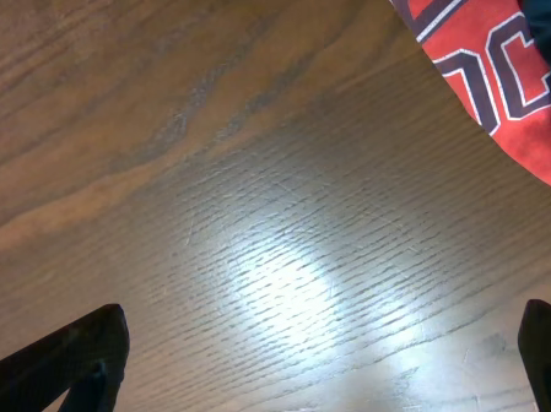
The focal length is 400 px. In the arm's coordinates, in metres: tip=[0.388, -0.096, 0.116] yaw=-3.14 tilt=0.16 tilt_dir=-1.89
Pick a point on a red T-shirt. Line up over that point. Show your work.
Red T-shirt: at (455, 5)
Spot straight below the gripper: (309, 189)
Error right in the picture ≈ 0.065 m
Error up in the picture ≈ 0.091 m
Picture right, in the arm's axes = (cos(yaw), sin(yaw)) = (cos(-3.14), sin(-3.14)) = (-1.000, -0.002)
Picture up, in the arm's axes = (-sin(yaw), cos(yaw)) = (0.002, -1.000)
Move = error right × picture right + error up × picture up = 0.065 × (-1.000, -0.002) + 0.091 × (0.002, -1.000) = (-0.065, -0.091) m
Target = tip + move = (0.388, -0.096) + (-0.065, -0.091) = (0.323, -0.187) m
Length of the move = √((-0.065)² + (-0.091)²) = 0.112 m
Lined up already (within 0.02 m)? 0.112 ≥ 0.02, so no
